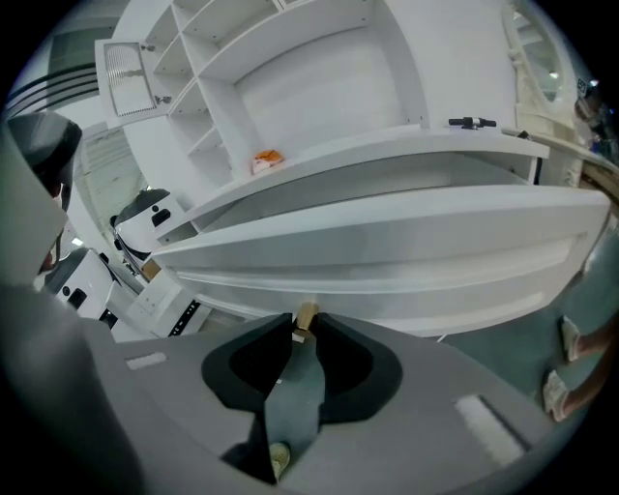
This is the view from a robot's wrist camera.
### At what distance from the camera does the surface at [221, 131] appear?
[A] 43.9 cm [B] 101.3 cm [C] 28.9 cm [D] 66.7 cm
A

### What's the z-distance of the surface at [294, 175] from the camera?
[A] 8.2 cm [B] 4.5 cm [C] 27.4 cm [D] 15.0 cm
D

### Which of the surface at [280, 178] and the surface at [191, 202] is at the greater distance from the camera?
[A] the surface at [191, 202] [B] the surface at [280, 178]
A

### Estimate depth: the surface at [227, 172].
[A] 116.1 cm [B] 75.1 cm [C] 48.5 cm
B

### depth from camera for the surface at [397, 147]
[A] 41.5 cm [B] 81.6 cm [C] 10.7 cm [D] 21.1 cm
C

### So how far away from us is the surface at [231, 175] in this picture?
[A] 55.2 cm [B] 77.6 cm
B

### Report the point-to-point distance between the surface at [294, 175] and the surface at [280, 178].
1.7 cm

